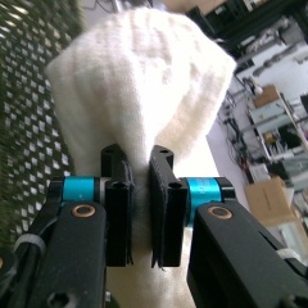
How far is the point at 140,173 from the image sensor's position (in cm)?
9.5

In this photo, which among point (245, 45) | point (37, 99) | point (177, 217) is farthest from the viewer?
point (245, 45)

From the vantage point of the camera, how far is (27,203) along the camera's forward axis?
0.200 meters

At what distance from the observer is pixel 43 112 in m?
0.208

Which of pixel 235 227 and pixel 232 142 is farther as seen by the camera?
pixel 232 142

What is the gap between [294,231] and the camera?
440.0 centimetres

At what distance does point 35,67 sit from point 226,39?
138.4 cm

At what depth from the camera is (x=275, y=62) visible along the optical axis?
150.14 inches

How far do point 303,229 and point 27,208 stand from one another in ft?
17.319

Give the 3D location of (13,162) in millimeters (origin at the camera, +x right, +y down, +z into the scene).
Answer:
(-119, 7, 220)

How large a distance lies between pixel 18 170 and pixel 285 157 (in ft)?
13.769

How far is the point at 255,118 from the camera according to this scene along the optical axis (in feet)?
14.374

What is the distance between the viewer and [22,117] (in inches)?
8.81

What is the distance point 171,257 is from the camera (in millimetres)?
83

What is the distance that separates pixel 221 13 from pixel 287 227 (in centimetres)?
298.9

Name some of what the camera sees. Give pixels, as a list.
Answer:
- cloth (144,77)

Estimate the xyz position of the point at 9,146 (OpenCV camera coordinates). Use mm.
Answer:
(-126, -6, 228)

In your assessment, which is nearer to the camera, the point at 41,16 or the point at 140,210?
the point at 140,210
